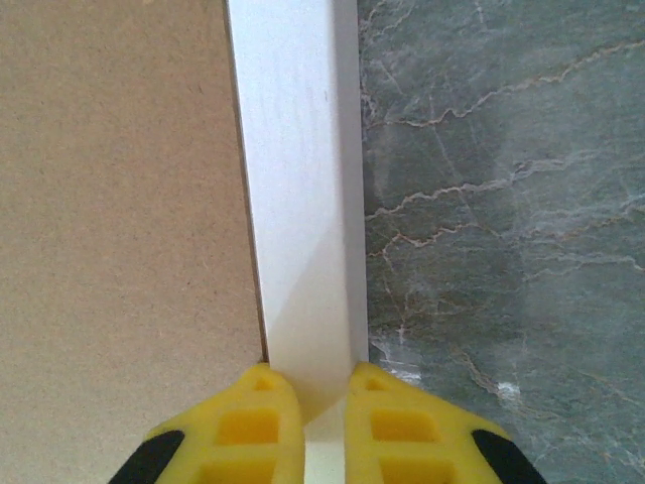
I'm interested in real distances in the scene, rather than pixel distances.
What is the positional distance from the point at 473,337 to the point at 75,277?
0.120m

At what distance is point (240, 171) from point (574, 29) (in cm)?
7.8

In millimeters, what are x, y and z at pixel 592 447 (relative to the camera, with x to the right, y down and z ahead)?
(69, 54, 101)

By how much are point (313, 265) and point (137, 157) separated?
0.061 m

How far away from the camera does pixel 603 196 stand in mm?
84

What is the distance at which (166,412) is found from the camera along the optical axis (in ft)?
0.434

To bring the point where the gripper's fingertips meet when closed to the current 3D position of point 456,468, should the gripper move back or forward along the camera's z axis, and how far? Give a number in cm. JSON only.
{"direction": "back", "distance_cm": 3.6}

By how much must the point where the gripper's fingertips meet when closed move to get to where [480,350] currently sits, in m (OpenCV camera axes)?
(0.039, -0.006, 0.008)

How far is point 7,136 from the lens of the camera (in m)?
0.112

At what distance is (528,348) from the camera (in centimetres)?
9.8

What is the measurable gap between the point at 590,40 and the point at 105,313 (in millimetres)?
146

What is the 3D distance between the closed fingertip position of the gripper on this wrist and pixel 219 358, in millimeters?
41

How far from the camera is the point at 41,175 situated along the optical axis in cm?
11.4

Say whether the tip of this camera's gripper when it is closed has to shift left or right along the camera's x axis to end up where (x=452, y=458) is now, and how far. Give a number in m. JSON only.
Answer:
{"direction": "right", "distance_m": 0.018}

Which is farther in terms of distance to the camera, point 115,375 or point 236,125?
point 115,375

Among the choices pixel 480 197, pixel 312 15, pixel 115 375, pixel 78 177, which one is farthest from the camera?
pixel 115 375

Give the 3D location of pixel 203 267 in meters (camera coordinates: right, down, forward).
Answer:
(-0.035, 0.008, 0.110)

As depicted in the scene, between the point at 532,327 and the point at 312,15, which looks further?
the point at 532,327

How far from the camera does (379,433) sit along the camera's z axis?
7.1 cm

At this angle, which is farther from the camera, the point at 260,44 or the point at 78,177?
the point at 78,177

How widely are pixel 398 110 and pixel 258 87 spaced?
0.033 m

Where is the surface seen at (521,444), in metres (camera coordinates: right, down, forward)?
(0.053, 0.056, 0.106)

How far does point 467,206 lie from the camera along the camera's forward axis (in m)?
0.091

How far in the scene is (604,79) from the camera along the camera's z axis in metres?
0.078

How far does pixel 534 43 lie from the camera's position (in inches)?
3.11

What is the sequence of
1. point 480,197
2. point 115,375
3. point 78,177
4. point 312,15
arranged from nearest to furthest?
point 312,15, point 480,197, point 78,177, point 115,375
